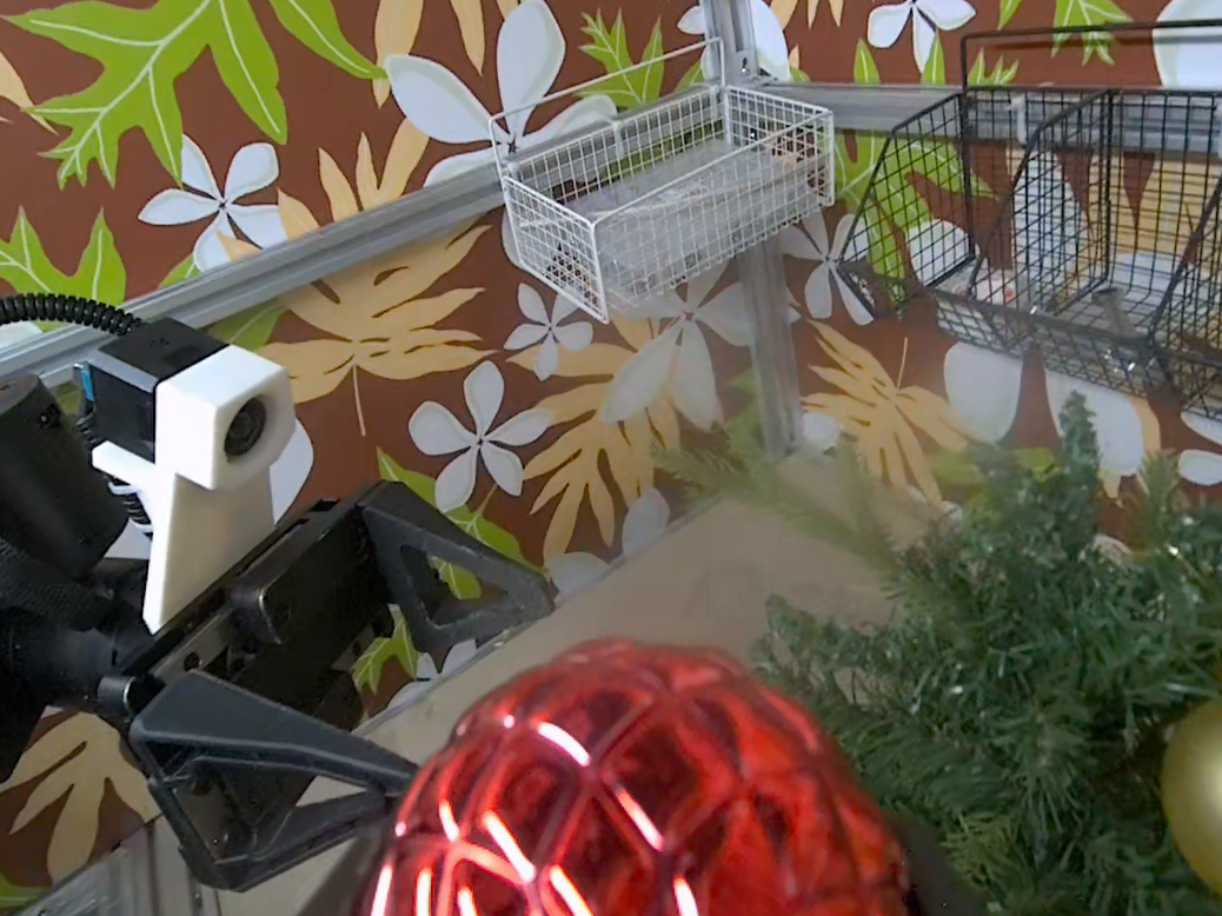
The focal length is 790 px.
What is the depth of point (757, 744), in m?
0.074
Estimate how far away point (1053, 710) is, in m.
0.232
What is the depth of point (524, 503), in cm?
84.6
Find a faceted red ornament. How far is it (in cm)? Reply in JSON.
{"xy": [638, 914], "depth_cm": 6.4}
